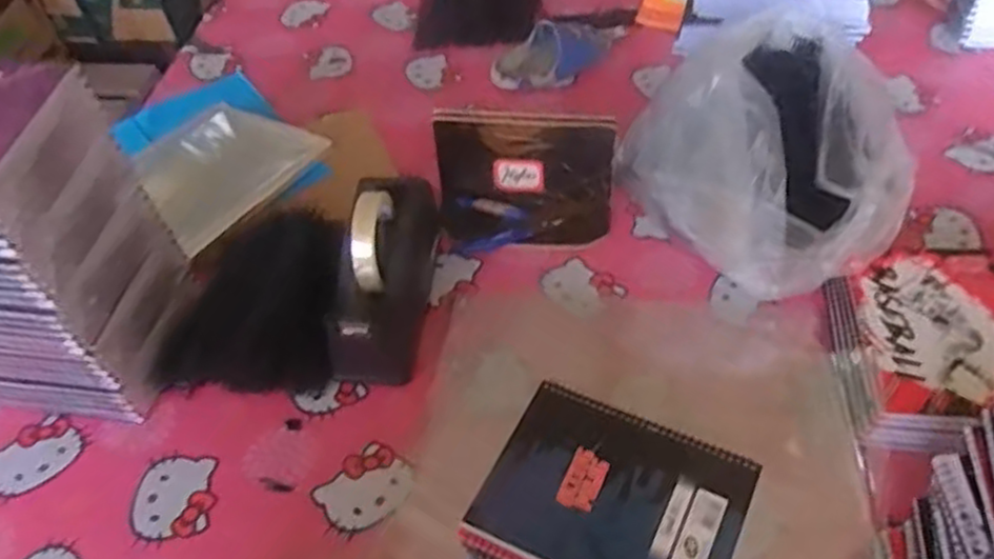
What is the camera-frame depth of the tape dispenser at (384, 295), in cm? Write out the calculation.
Opposite edges: (400, 177), (368, 385)
Actual span across the line of sight ≈ 21.0 cm
Apparent span = sqrt((400 - 368)^2 + (385 - 177)^2) = 210 px
Focal length ≈ 750 px
Depth = focal length * actual span / apparent span = 750 * 21.0 / 210 = 75.0 cm
